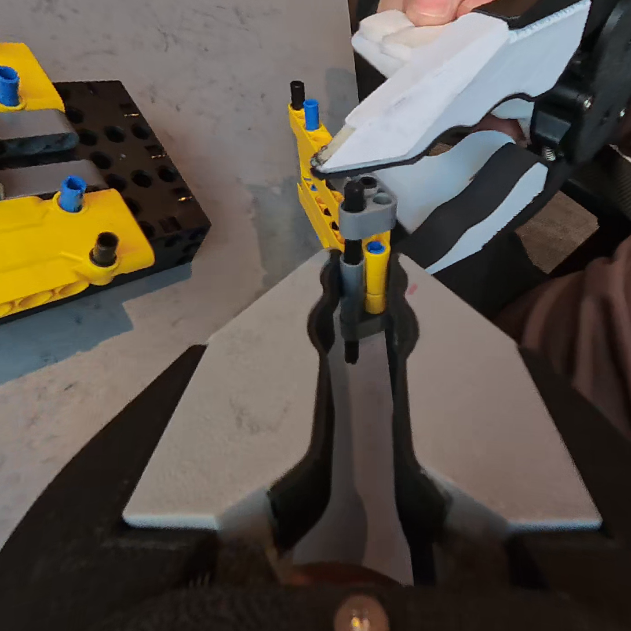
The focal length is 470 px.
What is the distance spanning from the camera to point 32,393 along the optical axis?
0.132 meters

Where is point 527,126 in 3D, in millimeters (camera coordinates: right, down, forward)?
(91, -81, 185)

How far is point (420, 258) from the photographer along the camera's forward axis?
16.3 centimetres

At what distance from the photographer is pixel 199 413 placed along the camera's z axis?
0.083 metres

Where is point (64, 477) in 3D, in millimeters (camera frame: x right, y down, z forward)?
(-36, 24, 75)

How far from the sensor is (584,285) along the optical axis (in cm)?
27.9

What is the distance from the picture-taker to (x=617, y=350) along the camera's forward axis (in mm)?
238

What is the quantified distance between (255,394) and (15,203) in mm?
77

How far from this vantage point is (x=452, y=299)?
0.105 m

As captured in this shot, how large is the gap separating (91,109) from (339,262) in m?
0.088

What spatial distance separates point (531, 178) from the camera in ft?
0.566

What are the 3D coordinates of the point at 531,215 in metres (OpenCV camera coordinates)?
(0.097, -0.045, 0.195)

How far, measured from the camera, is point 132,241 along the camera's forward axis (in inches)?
4.93

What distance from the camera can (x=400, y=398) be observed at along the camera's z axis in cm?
8.2
